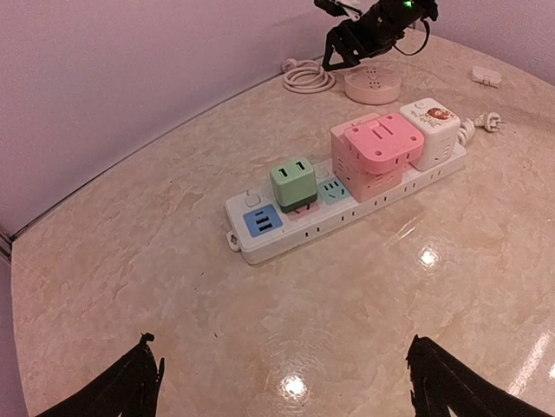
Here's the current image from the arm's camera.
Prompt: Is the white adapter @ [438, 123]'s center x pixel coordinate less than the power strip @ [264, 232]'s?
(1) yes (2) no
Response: (2)

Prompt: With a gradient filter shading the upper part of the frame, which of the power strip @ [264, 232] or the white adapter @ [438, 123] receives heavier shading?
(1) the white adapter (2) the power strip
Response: (1)

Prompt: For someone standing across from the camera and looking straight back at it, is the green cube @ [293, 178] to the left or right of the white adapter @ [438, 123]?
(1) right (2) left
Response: (1)

